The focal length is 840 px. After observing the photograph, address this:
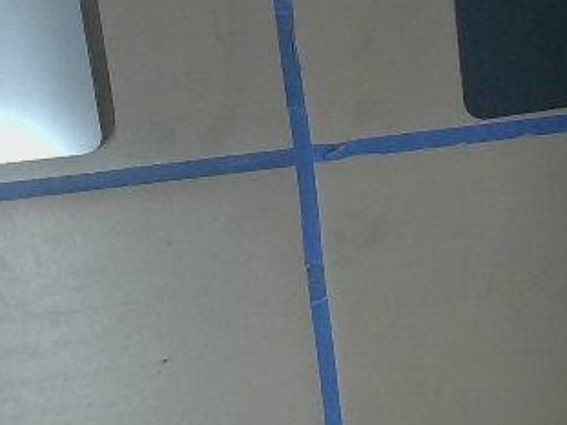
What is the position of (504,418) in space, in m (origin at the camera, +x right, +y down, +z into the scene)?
(0.132, 0.123, 0.496)

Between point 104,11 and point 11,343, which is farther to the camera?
point 11,343

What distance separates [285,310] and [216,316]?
0.132 feet

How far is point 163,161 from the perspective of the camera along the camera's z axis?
1.540 ft

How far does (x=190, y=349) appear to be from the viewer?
19.29 inches

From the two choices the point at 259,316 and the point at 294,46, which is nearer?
the point at 294,46

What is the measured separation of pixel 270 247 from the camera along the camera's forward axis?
47.8 centimetres

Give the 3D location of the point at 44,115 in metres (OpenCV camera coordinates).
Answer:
(-0.128, -0.052, 0.459)

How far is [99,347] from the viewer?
490mm

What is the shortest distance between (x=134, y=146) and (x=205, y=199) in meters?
0.05

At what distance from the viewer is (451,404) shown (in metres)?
0.49

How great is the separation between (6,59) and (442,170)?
0.795ft

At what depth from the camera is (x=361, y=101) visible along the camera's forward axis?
46.1 centimetres

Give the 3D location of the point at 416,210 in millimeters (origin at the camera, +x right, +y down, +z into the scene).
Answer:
(75, -1, 473)

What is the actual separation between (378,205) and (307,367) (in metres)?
0.10

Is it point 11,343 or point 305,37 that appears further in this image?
point 11,343

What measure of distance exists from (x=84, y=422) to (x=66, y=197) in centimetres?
13.5

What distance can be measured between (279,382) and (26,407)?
0.493 ft

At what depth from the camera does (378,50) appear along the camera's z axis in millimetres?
456

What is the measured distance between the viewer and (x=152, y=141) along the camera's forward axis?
467 millimetres

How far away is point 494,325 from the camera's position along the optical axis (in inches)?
19.09
